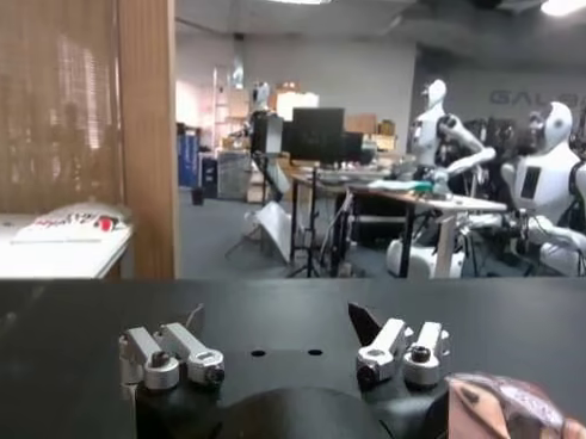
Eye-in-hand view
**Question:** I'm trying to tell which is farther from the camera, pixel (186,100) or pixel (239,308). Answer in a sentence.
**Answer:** That's pixel (186,100).

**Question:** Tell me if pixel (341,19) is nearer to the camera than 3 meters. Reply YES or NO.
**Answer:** NO.

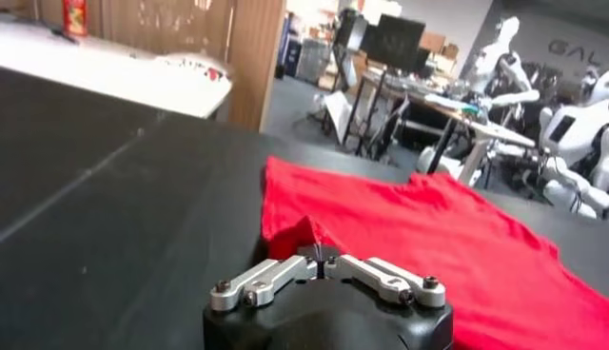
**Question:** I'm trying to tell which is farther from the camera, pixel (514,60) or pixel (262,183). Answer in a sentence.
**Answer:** That's pixel (514,60).

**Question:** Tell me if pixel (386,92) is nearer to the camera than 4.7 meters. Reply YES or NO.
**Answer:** YES.

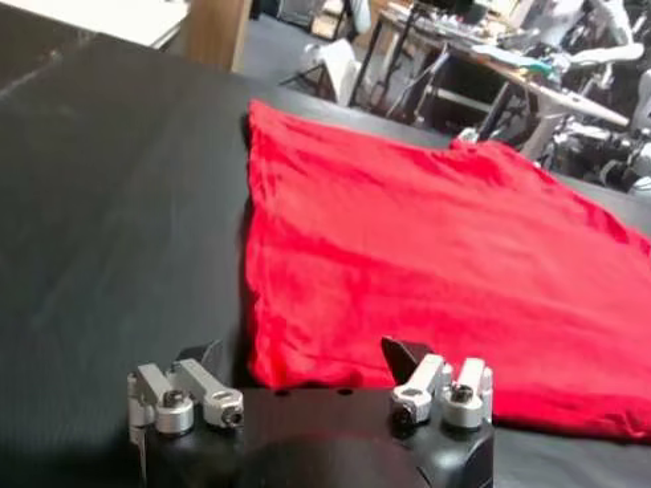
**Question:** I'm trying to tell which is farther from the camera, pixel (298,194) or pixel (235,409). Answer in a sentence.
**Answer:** That's pixel (298,194).

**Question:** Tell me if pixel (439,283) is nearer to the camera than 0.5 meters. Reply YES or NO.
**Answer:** YES.

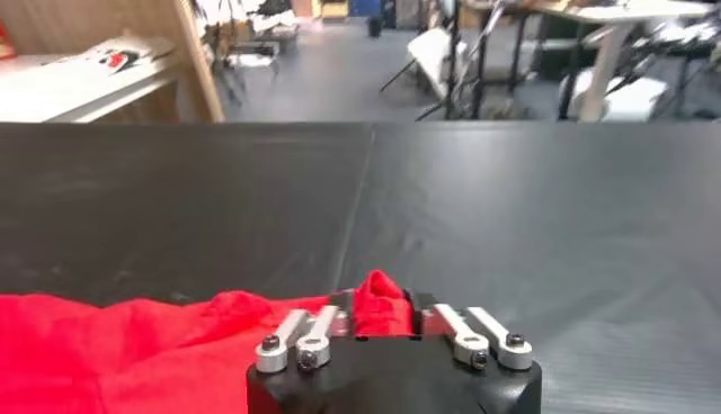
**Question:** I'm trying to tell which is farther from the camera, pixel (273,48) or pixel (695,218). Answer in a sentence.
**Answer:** That's pixel (273,48).

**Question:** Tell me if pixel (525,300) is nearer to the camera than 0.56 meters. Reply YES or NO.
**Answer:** YES.

